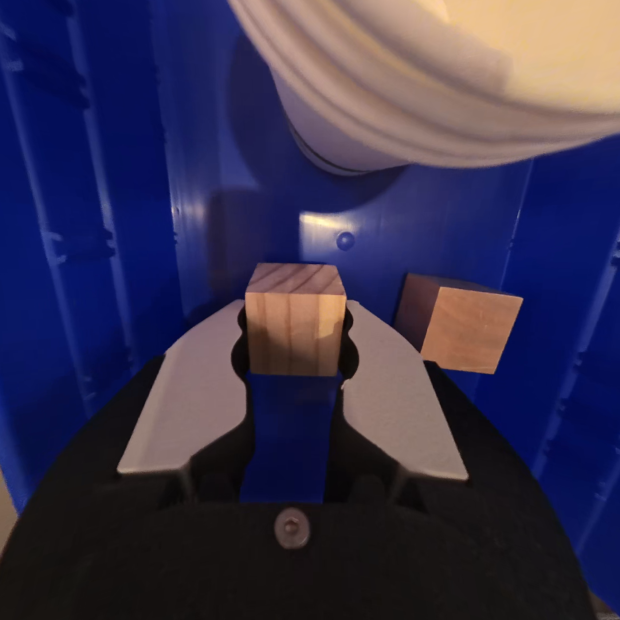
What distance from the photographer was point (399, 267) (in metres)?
0.168

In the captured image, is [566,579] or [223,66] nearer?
[566,579]

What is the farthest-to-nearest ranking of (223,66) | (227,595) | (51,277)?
(223,66) → (51,277) → (227,595)

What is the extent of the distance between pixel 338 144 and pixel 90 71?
0.283 feet

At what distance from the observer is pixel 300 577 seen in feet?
0.136

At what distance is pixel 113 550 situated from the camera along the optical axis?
4.2cm

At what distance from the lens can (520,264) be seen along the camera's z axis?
0.537ft

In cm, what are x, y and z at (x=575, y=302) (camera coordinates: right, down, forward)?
(11.6, -0.3, 13.6)

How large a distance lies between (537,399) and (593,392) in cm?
2.6

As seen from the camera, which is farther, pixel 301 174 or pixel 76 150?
pixel 301 174

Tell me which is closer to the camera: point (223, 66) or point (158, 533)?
point (158, 533)

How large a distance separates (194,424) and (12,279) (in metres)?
0.060

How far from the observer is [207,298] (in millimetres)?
164

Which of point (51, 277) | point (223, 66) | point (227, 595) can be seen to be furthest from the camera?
point (223, 66)

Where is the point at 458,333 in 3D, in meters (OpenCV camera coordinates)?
(0.068, 0.011, 0.139)

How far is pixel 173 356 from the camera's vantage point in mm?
89

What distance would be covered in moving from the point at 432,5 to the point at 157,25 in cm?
11.2

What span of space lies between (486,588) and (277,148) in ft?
0.539

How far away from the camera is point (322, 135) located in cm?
8.4

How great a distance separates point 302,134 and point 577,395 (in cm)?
15.8

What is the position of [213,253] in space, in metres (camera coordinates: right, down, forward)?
(-0.053, -0.030, 0.158)

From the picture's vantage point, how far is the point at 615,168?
12.4cm

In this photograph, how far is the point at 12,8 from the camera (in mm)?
71
